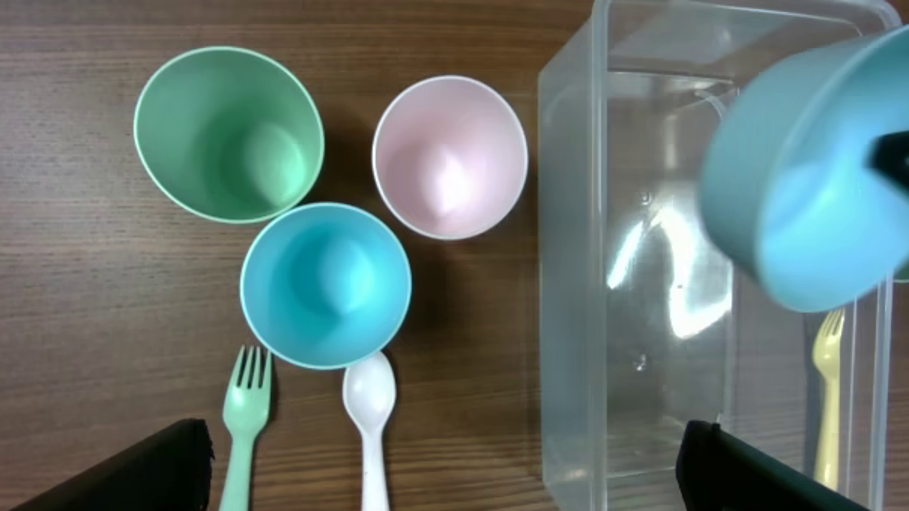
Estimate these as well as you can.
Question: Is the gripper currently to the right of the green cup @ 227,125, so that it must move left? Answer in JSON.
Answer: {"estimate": true}

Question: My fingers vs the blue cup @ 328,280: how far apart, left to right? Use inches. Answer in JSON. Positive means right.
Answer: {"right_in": -2.9}

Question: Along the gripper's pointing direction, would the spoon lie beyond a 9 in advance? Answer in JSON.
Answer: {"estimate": false}

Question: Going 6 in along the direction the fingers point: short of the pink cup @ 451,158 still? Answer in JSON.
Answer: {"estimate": true}

